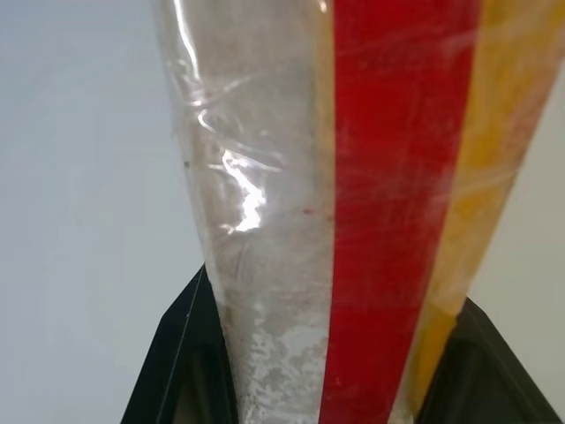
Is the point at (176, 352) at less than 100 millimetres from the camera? yes
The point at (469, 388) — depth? Estimated at 66 millimetres.
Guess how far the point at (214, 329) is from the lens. Its depth is about 65 millimetres.
